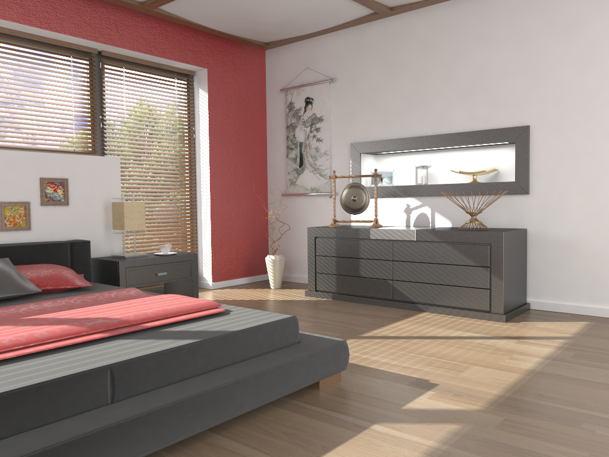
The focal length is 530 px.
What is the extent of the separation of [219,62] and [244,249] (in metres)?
1.86

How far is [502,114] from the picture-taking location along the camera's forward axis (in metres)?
4.04

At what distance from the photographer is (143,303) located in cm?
244

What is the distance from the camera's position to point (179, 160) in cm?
501

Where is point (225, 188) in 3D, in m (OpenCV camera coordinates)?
(-0.78, -0.39, 5.20)

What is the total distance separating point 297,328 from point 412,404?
590mm

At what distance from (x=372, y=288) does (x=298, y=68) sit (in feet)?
8.00

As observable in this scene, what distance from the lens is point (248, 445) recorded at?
178 centimetres

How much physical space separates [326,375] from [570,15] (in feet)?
10.2

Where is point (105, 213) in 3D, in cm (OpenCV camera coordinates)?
(-155, -12, 412)

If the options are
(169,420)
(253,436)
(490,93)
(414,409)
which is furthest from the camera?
(490,93)

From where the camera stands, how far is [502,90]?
4.04 meters

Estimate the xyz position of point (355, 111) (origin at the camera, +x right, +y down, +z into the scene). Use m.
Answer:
(0.48, -1.09, 4.90)

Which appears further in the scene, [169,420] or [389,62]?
[389,62]

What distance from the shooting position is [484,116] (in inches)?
163

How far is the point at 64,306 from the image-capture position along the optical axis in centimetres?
251

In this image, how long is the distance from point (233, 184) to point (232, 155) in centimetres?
29

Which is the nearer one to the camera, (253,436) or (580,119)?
(253,436)

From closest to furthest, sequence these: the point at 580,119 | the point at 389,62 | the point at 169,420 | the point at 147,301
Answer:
1. the point at 169,420
2. the point at 147,301
3. the point at 580,119
4. the point at 389,62

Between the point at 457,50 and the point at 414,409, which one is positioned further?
the point at 457,50

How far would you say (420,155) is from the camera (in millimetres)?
4774

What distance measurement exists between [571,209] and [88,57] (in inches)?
153

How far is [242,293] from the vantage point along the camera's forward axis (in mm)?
4849
